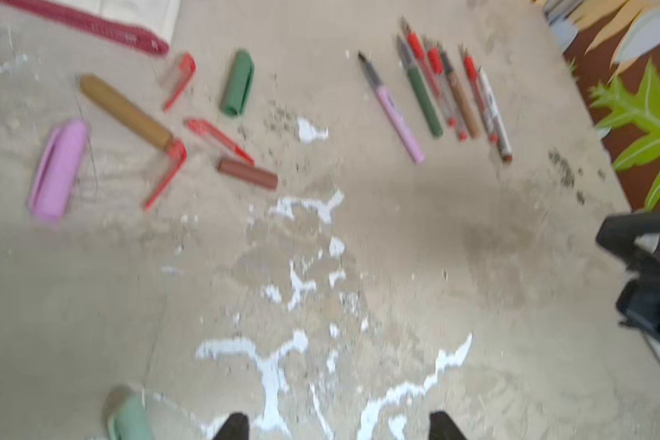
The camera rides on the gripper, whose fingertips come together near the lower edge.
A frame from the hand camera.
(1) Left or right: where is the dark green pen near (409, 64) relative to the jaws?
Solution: right
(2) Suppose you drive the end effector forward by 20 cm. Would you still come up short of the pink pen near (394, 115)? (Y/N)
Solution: Y
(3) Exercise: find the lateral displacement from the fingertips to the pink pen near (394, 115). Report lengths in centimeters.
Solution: right 5.5 cm
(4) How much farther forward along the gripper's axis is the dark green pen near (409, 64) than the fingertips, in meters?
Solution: ~0.382 m
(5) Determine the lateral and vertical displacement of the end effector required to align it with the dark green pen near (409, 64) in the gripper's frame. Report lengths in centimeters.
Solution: right 7.9 cm / up 4.9 cm
